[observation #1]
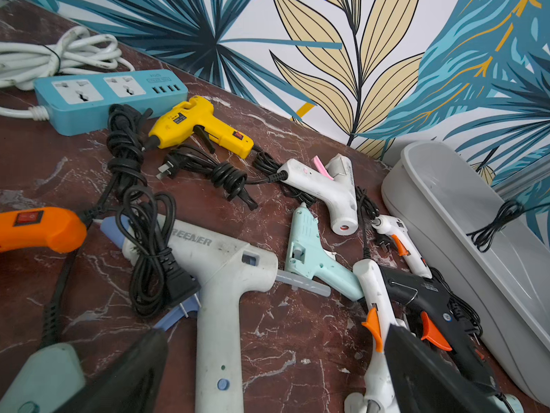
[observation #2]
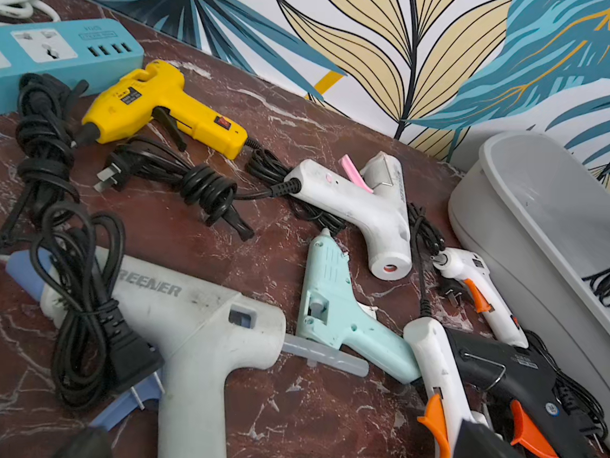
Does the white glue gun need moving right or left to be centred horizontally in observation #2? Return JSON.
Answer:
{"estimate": "left"}
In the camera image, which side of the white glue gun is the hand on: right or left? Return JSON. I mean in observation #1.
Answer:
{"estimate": "left"}
